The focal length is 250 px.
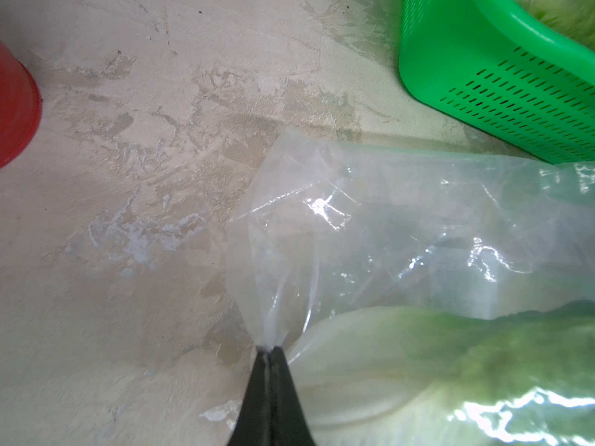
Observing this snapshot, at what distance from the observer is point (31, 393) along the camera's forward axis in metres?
0.111

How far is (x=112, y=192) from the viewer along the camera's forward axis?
5.59 inches

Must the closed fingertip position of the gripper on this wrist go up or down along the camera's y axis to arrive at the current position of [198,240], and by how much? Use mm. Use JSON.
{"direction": "up", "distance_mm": 38}

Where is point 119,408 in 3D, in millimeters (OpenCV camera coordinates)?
(-92, 90, 122)

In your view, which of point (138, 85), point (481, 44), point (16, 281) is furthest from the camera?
point (481, 44)

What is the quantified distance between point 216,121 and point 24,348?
0.163 meters

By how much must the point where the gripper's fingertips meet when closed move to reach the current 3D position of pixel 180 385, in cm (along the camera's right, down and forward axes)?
(-5.5, 3.6, 3.8)

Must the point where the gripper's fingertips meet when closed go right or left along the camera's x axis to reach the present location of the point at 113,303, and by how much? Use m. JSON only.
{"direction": "left", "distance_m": 0.093}

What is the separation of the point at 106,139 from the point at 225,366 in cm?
15.1

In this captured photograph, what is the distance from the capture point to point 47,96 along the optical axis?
5.49 inches

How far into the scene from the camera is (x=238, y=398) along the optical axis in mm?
143

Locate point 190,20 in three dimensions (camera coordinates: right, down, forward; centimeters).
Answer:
(-8.6, -15.1, 18.7)

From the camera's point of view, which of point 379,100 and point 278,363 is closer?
point 278,363

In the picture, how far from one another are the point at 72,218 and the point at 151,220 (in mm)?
42

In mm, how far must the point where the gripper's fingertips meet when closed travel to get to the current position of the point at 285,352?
65

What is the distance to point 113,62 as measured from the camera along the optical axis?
159 millimetres

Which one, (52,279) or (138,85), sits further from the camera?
(138,85)

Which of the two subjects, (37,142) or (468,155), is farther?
(468,155)

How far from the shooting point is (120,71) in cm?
15.9

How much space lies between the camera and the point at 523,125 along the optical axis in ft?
0.821

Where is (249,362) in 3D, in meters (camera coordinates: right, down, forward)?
(-0.030, 0.078, 0.149)

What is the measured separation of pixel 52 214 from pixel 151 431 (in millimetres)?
124

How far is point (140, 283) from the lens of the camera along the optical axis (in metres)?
0.137

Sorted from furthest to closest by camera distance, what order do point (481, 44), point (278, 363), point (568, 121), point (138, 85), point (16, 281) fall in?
point (568, 121) → point (481, 44) → point (138, 85) → point (16, 281) → point (278, 363)

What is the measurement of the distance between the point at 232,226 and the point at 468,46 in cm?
20.9

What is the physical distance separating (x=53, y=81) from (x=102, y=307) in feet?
0.455

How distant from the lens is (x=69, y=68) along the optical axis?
0.147 metres
